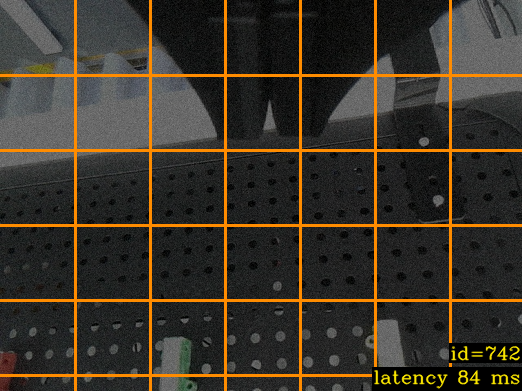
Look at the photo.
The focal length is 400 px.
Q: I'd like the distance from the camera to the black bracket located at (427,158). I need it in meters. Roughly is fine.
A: 0.28
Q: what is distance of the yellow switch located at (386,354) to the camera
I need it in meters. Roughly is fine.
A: 0.23
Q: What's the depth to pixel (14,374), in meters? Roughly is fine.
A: 0.27
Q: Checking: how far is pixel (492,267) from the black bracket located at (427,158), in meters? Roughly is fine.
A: 0.08
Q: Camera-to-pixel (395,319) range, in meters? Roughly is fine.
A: 0.24
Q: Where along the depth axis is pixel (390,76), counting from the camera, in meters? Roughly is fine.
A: 0.28
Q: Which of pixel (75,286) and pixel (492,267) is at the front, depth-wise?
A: pixel (492,267)
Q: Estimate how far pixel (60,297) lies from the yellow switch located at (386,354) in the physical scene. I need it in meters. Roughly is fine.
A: 0.22
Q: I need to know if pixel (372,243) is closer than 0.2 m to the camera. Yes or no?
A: No
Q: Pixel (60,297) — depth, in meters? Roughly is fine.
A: 0.29
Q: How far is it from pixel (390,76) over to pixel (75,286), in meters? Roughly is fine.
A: 0.27
